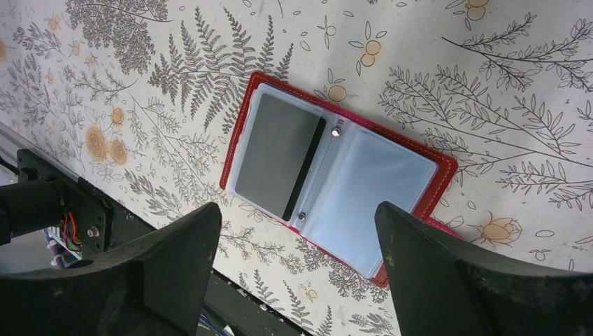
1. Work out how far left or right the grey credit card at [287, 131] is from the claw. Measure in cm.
Around 0.8cm left.
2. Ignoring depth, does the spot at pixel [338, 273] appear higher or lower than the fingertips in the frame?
In the frame, the spot at pixel [338, 273] appears lower than the fingertips.
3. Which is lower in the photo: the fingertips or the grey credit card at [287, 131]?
In the photo, the fingertips appear lower than the grey credit card at [287, 131].
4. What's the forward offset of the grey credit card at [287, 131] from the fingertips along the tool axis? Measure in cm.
Looks like 8.1cm.
